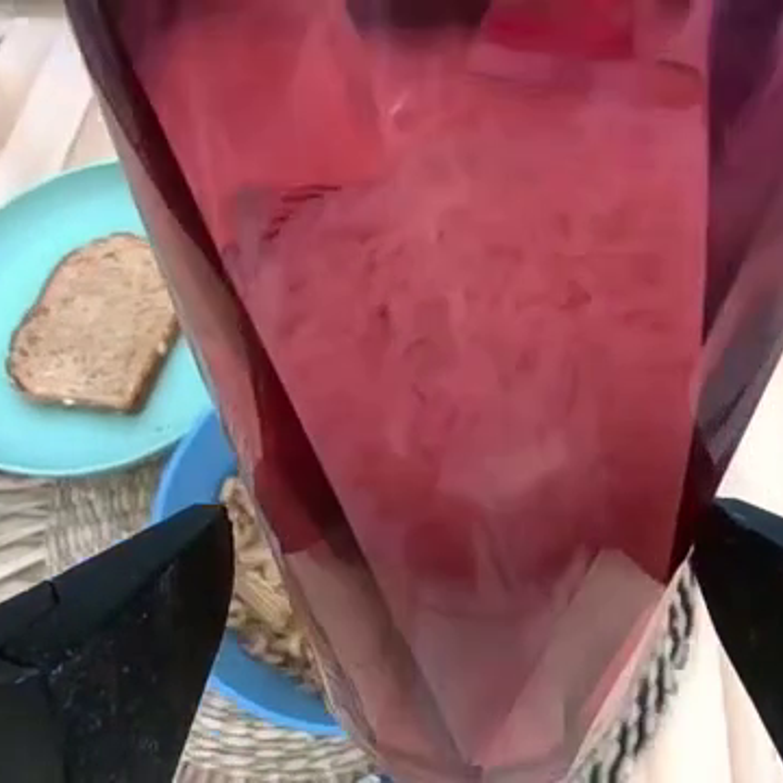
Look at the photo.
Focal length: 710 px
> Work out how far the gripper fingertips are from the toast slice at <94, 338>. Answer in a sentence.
The Euclidean distance from the gripper fingertips to the toast slice at <94, 338> is 32.0 cm.
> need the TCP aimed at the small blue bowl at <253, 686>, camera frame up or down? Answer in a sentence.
In the camera picture, the vertical way to aim at the small blue bowl at <253, 686> is down.
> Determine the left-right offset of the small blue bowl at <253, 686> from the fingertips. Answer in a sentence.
The lateral shift required before the jaws line up with the small blue bowl at <253, 686> is 6.5 cm to the left.
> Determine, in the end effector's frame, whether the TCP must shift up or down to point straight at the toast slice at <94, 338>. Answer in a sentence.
In the gripper's frame, the vertical direction toward the toast slice at <94, 338> is down.
